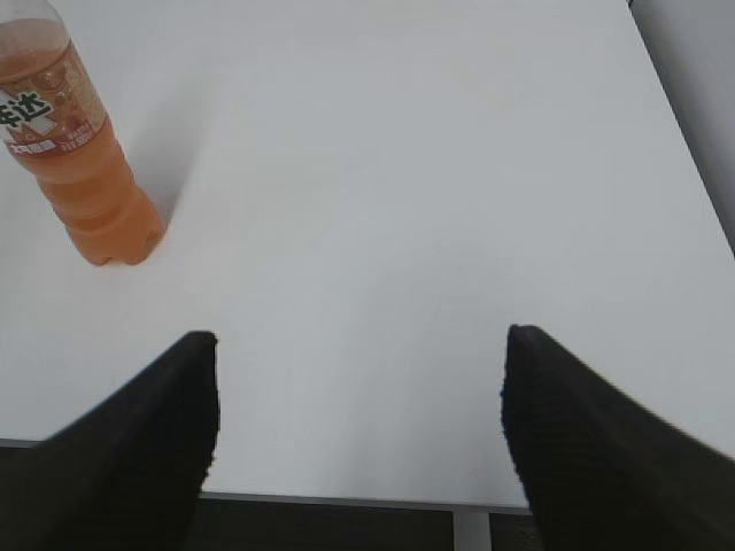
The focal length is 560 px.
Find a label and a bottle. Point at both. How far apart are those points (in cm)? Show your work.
Label: pixel (52, 109), depth: about 32.4 cm
Bottle: pixel (57, 132), depth: about 33.5 cm
Gap in the image plane: about 1.1 cm
Depth gap = 33.5 - 32.4 = 1.1 cm
Straight-line distance = sqrt(gap in the image plane^2 + depth gap^2) = sqrt(1.1^2 + 1.1^2) = 1.6 cm
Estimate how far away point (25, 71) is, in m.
0.305
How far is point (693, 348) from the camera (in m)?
0.390
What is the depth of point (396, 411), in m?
0.364
